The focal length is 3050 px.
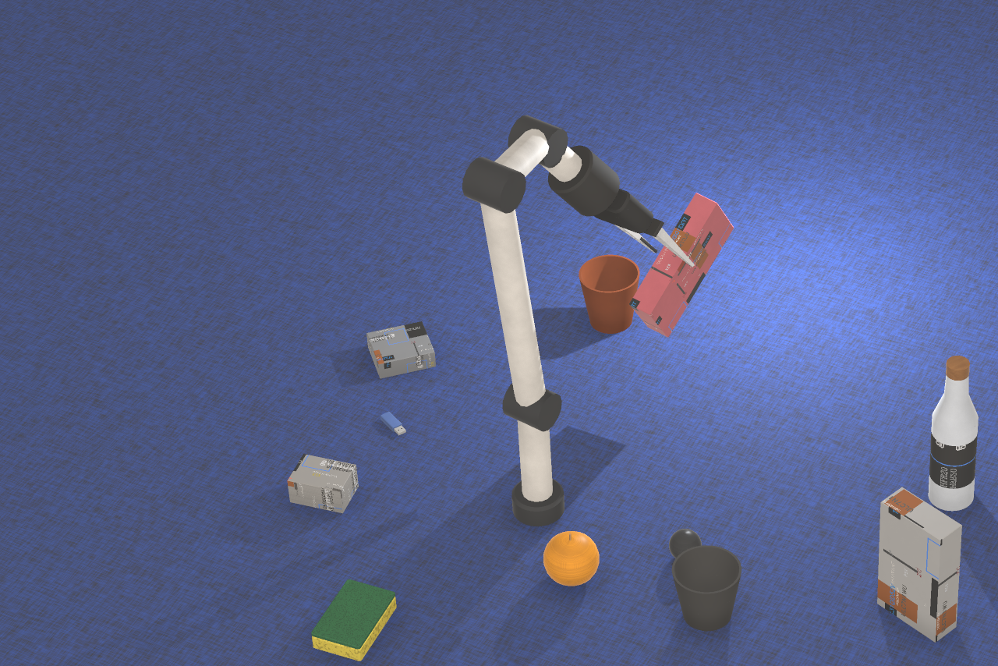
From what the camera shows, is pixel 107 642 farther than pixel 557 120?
No

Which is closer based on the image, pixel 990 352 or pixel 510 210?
pixel 510 210

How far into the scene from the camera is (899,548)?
12.541 ft

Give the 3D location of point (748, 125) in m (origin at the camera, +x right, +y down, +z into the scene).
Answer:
(0.388, -0.322, 4.741)

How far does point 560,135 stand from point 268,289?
734 mm

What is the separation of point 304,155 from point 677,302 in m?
0.835

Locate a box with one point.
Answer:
[323, 483]

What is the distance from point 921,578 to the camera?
3.815 m

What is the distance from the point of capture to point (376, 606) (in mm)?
3925

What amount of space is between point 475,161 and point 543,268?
812mm

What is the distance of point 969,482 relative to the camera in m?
4.023

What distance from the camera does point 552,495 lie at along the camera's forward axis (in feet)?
13.318

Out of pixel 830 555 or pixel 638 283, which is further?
pixel 638 283

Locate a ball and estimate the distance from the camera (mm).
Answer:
(683, 541), 3971 mm

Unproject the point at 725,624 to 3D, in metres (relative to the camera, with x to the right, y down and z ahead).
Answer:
(0.290, 0.372, 3.902)

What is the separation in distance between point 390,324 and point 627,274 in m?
0.351

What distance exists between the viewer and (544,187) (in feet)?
15.246

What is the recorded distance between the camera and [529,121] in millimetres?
3926

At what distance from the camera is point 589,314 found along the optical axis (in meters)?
4.365
